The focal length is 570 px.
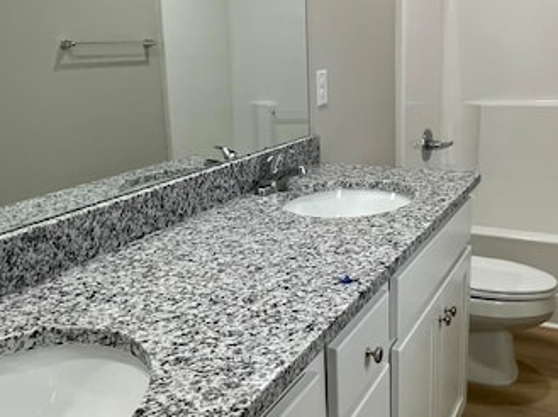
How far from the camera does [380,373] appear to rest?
1.13 m

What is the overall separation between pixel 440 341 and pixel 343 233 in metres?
0.51

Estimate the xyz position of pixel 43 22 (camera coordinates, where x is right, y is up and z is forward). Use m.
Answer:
(-0.44, 0.35, 1.03)

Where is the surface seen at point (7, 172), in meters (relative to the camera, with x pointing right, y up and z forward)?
(-0.49, 0.07, 1.00)

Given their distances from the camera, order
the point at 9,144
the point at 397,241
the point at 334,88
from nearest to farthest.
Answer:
the point at 9,144 < the point at 397,241 < the point at 334,88

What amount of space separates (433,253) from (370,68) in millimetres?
1093

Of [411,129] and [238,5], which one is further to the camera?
[411,129]

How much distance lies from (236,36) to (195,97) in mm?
254

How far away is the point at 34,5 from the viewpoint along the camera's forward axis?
1.01 meters

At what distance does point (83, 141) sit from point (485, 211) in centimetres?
253

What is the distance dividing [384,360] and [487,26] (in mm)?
2386

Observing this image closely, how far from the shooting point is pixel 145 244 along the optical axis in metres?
1.20

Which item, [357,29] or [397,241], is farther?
[357,29]

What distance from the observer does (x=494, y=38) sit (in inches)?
117

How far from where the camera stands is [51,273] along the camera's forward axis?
1.04m

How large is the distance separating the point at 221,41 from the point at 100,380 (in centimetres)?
102

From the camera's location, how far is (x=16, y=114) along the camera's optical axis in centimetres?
100

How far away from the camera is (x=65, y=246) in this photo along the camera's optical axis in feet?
3.47

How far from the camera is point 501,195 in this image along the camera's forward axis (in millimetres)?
3116

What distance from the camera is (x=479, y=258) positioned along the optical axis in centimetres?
244

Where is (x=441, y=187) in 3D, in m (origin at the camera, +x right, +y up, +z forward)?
(0.45, 0.06, 1.62)

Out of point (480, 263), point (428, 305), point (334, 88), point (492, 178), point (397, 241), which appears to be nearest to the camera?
point (397, 241)

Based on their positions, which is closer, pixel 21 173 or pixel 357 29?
pixel 21 173
